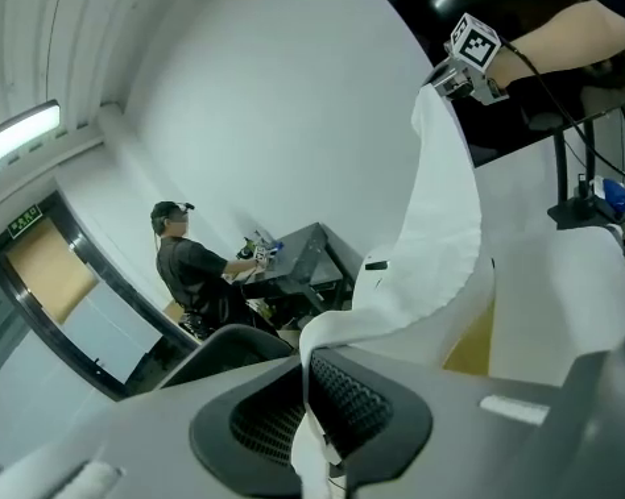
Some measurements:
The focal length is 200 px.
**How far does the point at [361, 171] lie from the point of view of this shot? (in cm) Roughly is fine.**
Looks like 109 centimetres.

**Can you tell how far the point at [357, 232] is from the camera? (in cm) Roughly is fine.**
Roughly 135 centimetres from the viewpoint.

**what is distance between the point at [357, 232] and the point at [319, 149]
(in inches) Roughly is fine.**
About 24 inches apart.

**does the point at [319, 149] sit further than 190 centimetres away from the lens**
no

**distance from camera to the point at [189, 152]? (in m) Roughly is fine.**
The camera is 1.32 metres from the point at [189, 152].

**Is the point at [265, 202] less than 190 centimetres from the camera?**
yes

